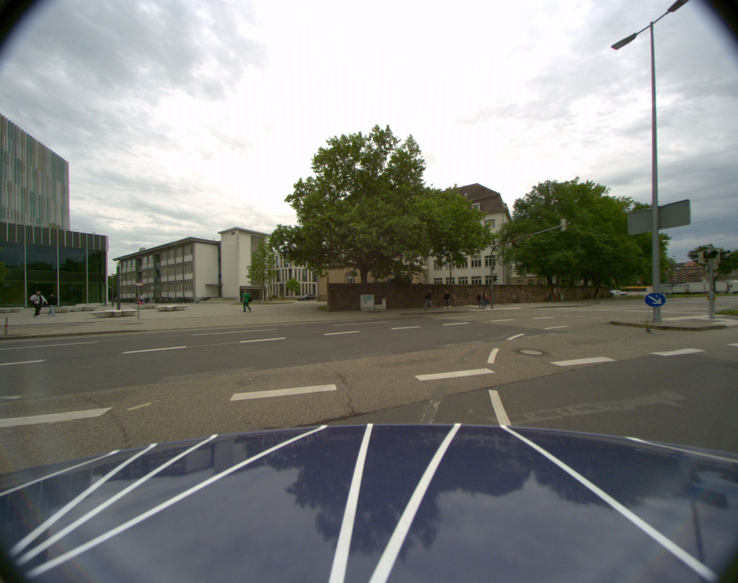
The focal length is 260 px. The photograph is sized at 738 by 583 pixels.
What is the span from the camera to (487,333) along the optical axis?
9207 mm

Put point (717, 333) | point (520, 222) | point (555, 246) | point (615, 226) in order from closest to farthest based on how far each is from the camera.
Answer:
point (717, 333), point (555, 246), point (520, 222), point (615, 226)

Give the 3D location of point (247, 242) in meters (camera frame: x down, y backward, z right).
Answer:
(-9.17, -46.17, -21.84)

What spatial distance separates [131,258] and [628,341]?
283 ft

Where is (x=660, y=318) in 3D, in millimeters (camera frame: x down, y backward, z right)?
(1129, -12277, 13742)

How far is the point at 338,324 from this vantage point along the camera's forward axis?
47.7 feet

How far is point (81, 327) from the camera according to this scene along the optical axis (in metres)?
14.0

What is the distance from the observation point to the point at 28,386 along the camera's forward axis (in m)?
4.87

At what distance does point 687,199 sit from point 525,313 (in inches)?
358

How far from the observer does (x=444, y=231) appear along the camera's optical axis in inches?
759

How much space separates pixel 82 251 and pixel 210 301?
53.4 feet

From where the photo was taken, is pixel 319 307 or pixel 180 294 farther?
pixel 180 294

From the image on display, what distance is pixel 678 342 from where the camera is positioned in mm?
7271

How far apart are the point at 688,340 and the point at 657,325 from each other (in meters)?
2.52

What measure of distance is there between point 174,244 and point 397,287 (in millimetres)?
46547

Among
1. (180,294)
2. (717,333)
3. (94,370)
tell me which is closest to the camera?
(94,370)

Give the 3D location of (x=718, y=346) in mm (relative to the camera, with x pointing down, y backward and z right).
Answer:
(1376, -6869, 9235)

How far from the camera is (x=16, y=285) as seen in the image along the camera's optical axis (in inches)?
1205

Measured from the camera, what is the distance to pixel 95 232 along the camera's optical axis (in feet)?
120

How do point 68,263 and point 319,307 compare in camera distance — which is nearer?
point 319,307

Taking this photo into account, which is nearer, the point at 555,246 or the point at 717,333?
the point at 717,333

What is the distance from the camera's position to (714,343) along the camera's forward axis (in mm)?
7157

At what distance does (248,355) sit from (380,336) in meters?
4.83
